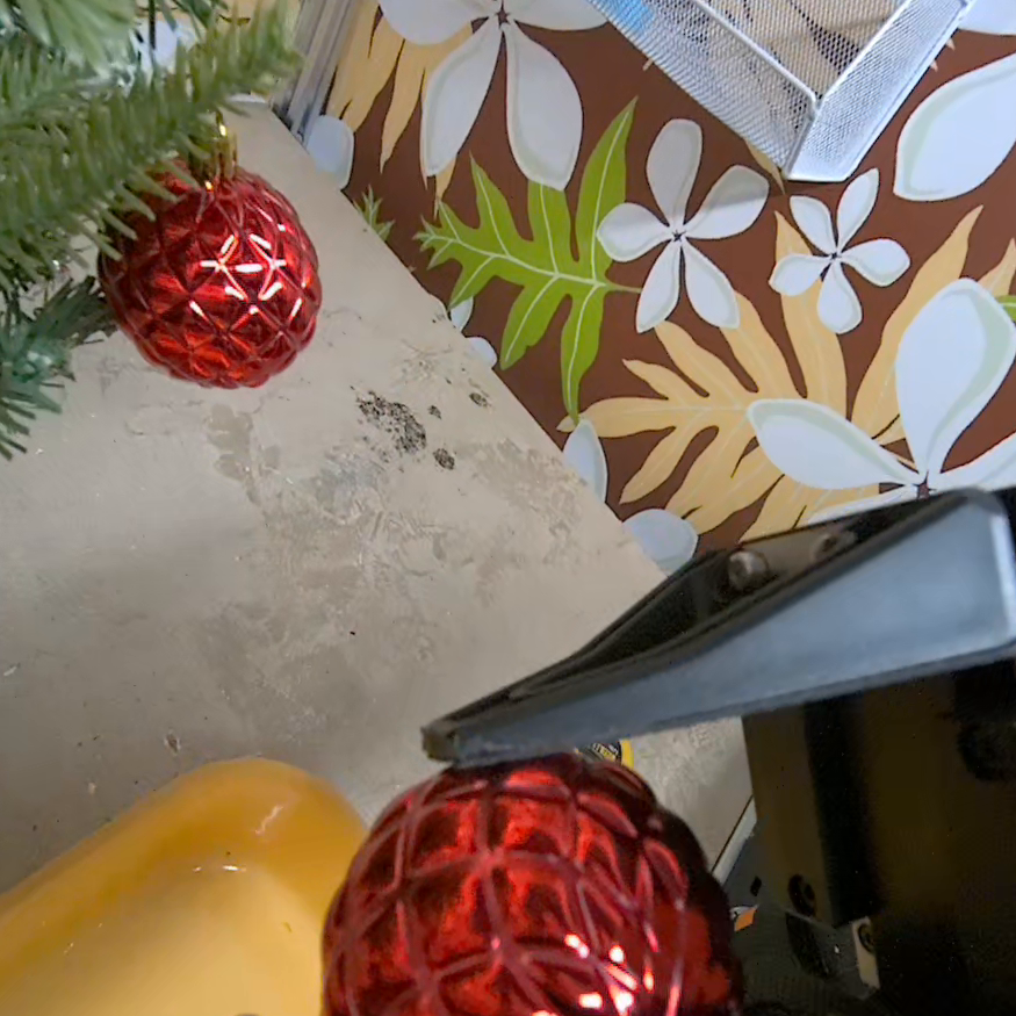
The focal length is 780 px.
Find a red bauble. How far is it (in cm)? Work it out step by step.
Position in the image: (211, 286)
Edges: (143, 354), (293, 209)
Size in the image = √((293 − 143)² + (354 − 209)²) = 209 px
Real size ≈ 5.3 cm
Distance = focal length × real size / size in the image = 780 × 5.3 / 209 = 19.8 cm
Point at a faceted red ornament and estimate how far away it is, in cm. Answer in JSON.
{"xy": [528, 929], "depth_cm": 9.5}
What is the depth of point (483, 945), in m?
0.095
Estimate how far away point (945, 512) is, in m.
0.107
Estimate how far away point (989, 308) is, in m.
0.543
